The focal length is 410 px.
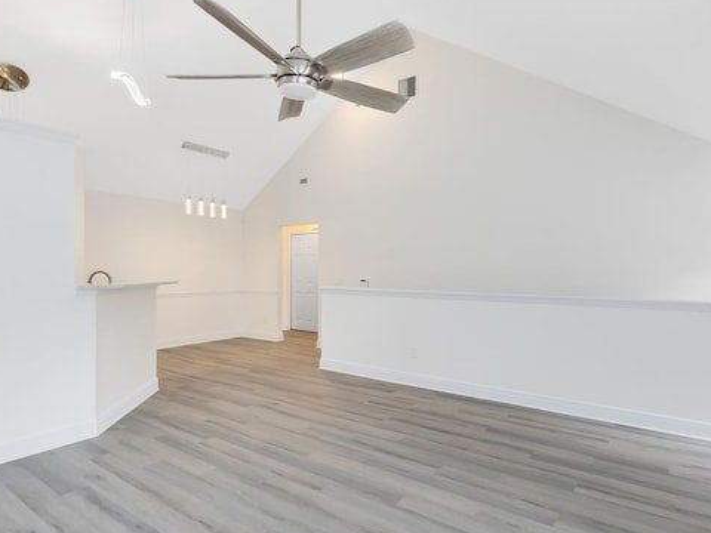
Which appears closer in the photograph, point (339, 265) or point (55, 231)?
point (55, 231)

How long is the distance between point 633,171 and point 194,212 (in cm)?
653

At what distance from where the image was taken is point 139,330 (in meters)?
4.23

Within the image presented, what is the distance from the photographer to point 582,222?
461 cm

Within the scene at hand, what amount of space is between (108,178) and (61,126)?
129 cm

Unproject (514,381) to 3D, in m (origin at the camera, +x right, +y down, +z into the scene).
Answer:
(1.60, 1.14, 4.18)

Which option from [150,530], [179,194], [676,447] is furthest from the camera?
[179,194]

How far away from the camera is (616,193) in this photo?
173 inches

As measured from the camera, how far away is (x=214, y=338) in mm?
7717

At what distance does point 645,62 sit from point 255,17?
370cm

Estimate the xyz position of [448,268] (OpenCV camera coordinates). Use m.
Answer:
(1.25, 0.02, 5.58)

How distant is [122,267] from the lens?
6354 millimetres

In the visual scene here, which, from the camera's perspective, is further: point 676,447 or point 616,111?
point 616,111

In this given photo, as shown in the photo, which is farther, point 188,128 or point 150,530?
point 188,128

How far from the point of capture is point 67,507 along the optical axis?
242 centimetres

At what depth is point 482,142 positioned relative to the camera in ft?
17.2

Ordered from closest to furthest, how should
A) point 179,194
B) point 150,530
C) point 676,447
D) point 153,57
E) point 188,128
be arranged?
point 150,530 → point 676,447 → point 153,57 → point 188,128 → point 179,194

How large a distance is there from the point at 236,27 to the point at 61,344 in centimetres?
268

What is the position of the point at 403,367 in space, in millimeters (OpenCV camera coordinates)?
(570, 1189, 4930)

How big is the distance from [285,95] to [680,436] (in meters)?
4.03

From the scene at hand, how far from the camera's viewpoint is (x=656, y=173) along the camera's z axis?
4.20 metres

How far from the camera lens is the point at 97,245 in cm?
604

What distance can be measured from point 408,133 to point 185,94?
3006mm
